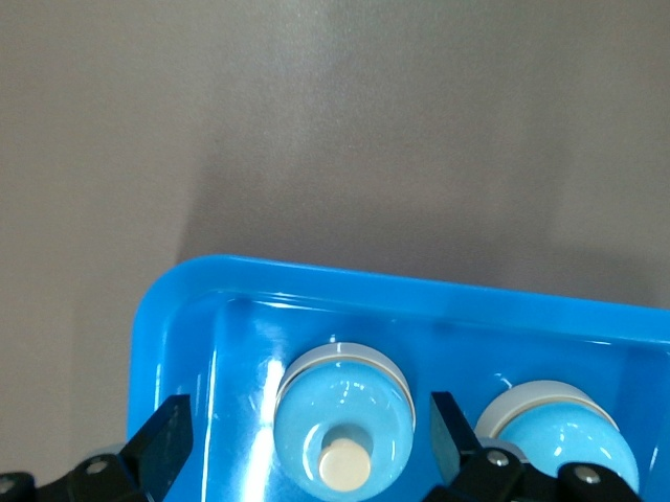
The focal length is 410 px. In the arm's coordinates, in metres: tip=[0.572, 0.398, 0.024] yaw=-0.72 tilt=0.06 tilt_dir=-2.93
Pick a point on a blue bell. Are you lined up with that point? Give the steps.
Blue bell: pixel (344, 429)
Where the gripper would land: (310, 399)
Gap right in the image ≈ 0.014 m
Gap up in the image ≈ -0.004 m
Image right, in the arm's axes = (cos(yaw), sin(yaw)) = (cos(-0.72), sin(-0.72)) = (0.752, -0.659)
Image up, in the arm's axes = (-sin(yaw), cos(yaw)) = (0.659, 0.752)
Move = gap right × image right + gap up × image up = 0.014 × (0.752, -0.659) + (-0.004) × (0.659, 0.752) = (0.008, -0.012) m
New position = tip + move = (0.572, 0.398) + (0.008, -0.012) = (0.580, 0.386) m
Length of the move = √(0.008² + (-0.012)²) = 0.014 m
Lined up (within 0.02 m)? 0.014 < 0.02, so yes
